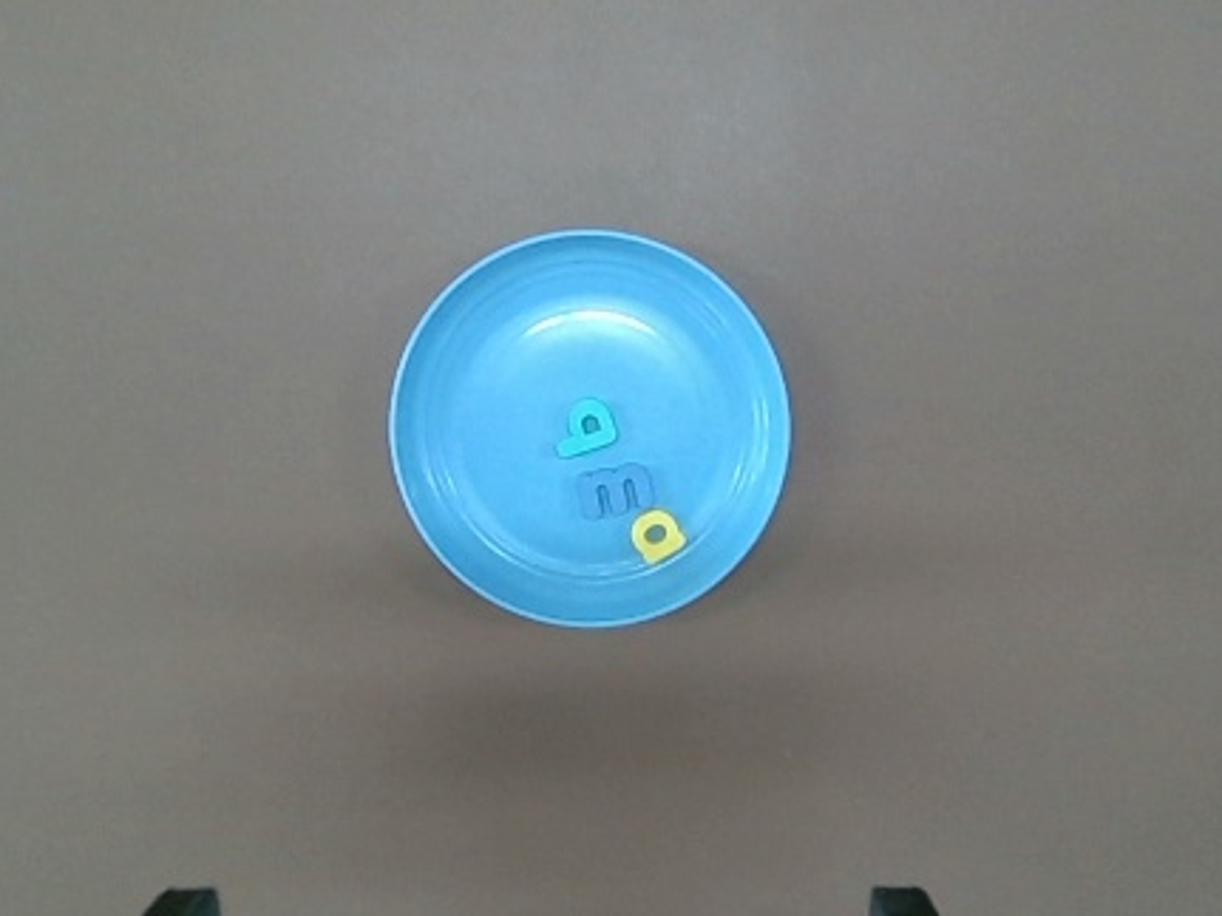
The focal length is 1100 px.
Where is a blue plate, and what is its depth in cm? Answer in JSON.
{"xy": [588, 412], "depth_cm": 55.5}
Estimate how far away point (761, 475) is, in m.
0.55
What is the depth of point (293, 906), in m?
0.61
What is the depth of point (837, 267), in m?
0.55
